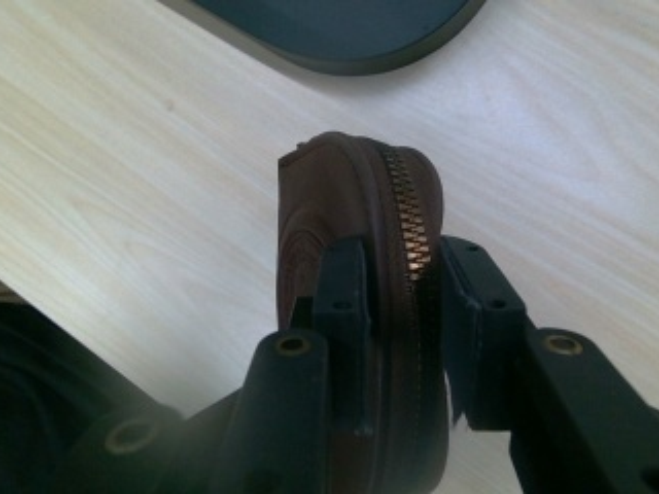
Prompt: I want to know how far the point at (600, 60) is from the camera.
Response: 0.195m

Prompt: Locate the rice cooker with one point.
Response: not found

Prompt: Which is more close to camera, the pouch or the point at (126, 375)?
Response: the pouch

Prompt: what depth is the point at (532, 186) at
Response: 0.209m

